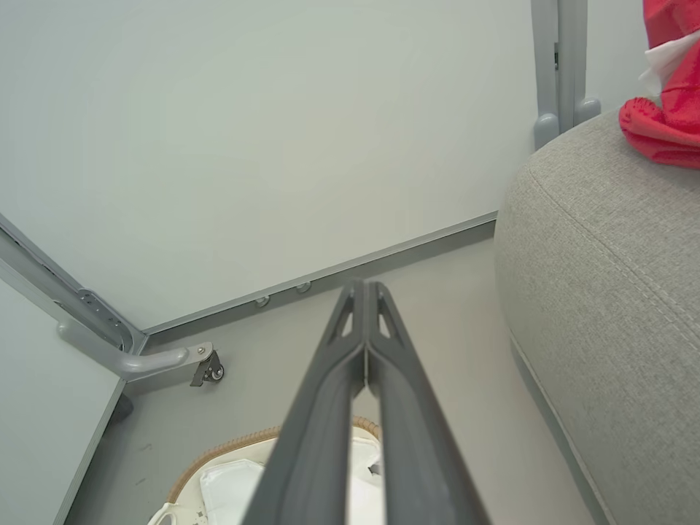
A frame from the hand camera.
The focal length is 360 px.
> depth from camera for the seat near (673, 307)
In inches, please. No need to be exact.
8 inches
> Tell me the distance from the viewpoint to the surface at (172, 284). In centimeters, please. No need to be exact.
77 centimeters
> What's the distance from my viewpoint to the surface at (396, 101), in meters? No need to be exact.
0.56 meters
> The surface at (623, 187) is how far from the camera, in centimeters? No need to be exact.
26 centimeters
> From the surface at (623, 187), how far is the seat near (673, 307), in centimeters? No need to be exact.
10 centimeters
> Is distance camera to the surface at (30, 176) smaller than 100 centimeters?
yes
